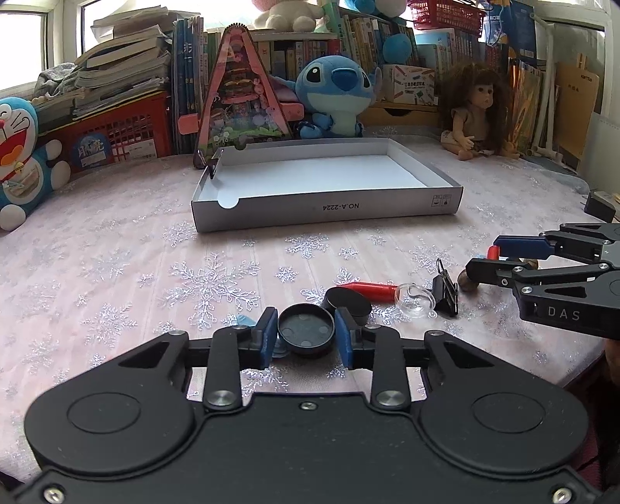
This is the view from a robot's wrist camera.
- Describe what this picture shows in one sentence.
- Black robot grippers reach over a snowflake-patterned tablecloth with small items and a shallow open box on it, with books, plush toys and a doll in the background.
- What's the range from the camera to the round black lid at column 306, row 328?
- 17 centimeters.
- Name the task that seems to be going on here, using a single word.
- Tidying
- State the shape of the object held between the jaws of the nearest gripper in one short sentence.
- It is round.
